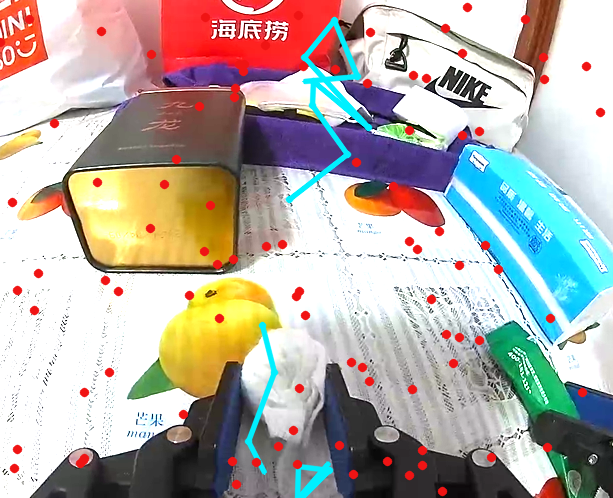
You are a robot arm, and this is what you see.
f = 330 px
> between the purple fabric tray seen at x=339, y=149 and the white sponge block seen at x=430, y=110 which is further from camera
The white sponge block
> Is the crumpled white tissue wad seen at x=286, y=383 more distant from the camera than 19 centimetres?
No
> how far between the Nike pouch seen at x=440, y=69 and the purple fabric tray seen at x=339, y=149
About 29.4 centimetres
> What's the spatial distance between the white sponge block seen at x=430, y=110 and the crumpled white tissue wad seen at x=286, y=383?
About 35.2 centimetres
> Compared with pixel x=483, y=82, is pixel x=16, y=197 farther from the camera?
No
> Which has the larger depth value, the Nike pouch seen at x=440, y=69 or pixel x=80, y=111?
The Nike pouch seen at x=440, y=69
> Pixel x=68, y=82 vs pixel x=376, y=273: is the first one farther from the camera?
Yes
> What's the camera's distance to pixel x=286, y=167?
About 25.1 centimetres
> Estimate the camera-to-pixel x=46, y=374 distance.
About 9.8 centimetres
